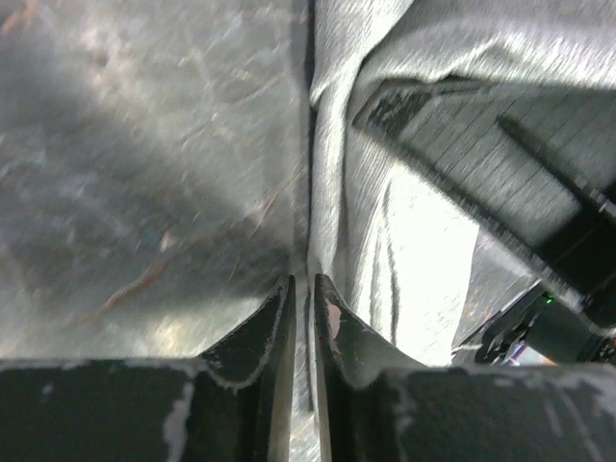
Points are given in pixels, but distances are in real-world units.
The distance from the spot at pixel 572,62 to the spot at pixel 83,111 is 102 mm.
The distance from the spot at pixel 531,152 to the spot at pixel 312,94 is 61 mm.
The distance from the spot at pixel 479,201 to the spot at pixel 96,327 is 109 mm.
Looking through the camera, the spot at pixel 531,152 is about 110 mm away.
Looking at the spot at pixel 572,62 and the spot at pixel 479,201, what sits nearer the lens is the spot at pixel 572,62.
